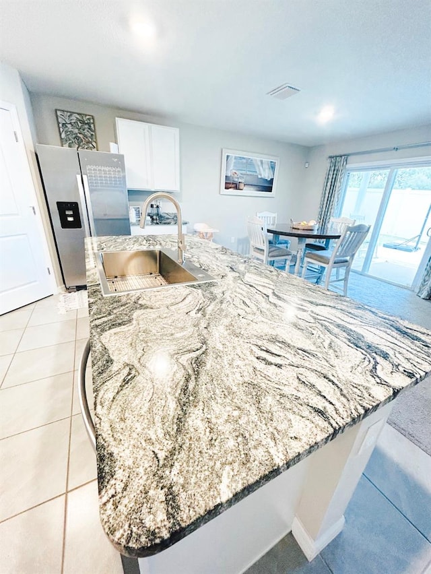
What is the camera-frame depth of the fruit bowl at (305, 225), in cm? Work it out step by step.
Edge pixels: (290, 225), (317, 225)
True size across the view ≈ 38.0 cm
Size in pixels = 317 - 290 = 27 px
Focal length ≈ 230 px
Distance = focal length × true size / size in pixels = 230 × 38.0 / 27 = 323.7 cm
